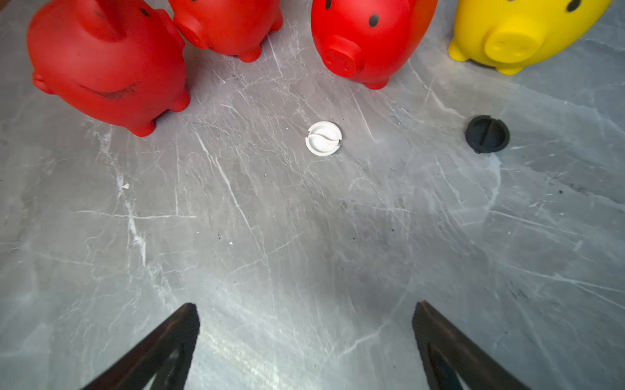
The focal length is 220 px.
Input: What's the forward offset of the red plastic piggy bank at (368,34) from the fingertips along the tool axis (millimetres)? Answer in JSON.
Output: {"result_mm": 135}
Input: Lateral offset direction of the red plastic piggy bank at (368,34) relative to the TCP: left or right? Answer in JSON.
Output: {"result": "right"}
